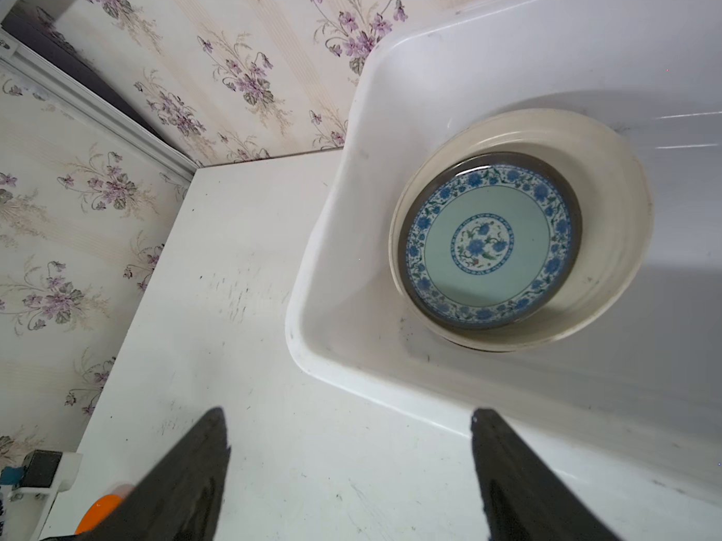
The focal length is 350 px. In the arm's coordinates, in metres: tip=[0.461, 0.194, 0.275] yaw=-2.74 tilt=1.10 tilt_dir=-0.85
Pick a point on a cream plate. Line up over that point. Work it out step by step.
Cream plate: pixel (618, 241)
Going straight down, the gripper lands at: (508, 440)
Offset right in the image ≈ 0.109 m
Offset up in the image ≈ 0.108 m
Image right, in the arm's axes = (cos(yaw), sin(yaw)) = (cos(-2.74), sin(-2.74)) = (-0.920, -0.391)
Image up, in the arm's axes = (-sin(yaw), cos(yaw)) = (0.391, -0.920)
Move = offset right × image right + offset up × image up = 0.109 × (-0.920, -0.391) + 0.108 × (0.391, -0.920) = (-0.058, -0.142) m
Goal = tip + move = (0.461, 0.194) + (-0.058, -0.142) = (0.403, 0.052) m
Length of the move = √((-0.058)² + (-0.142)²) = 0.153 m
Lined up before moving (within 0.02 m)? 0.153 ≥ 0.02, so no
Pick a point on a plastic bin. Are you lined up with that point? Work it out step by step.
Plastic bin: pixel (327, 220)
Going straight down, the gripper lands at: (508, 440)
Offset right in the image ≈ -0.085 m
Offset up in the image ≈ 0.152 m
Image right, in the arm's axes = (cos(yaw), sin(yaw)) = (cos(-2.74), sin(-2.74)) = (-0.920, -0.391)
Image up, in the arm's axes = (-sin(yaw), cos(yaw)) = (0.391, -0.920)
Move = offset right × image right + offset up × image up = -0.085 × (-0.920, -0.391) + 0.152 × (0.391, -0.920) = (0.138, -0.107) m
Goal = tip + move = (0.461, 0.194) + (0.138, -0.107) = (0.599, 0.087) m
Length of the move = √(0.138² + (-0.107)²) = 0.175 m
Lined up (within 0.02 m)? 0.175 ≥ 0.02, so no
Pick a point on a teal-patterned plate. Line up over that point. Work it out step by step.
Teal-patterned plate: pixel (485, 241)
Going straight down, the gripper lands at: (508, 440)
Offset right in the image ≈ 0.024 m (measured parallel to the ground, though from here the point appears left of the landing spot)
Offset up in the image ≈ 0.140 m
Image right, in the arm's axes = (cos(yaw), sin(yaw)) = (cos(-2.74), sin(-2.74)) = (-0.920, -0.391)
Image up, in the arm's axes = (-sin(yaw), cos(yaw)) = (0.391, -0.920)
Move = offset right × image right + offset up × image up = 0.024 × (-0.920, -0.391) + 0.140 × (0.391, -0.920) = (0.033, -0.138) m
Goal = tip + move = (0.461, 0.194) + (0.033, -0.138) = (0.494, 0.056) m
Length of the move = √(0.033² + (-0.138)²) = 0.142 m
Lined up before moving (within 0.02 m)? 0.142 ≥ 0.02, so no
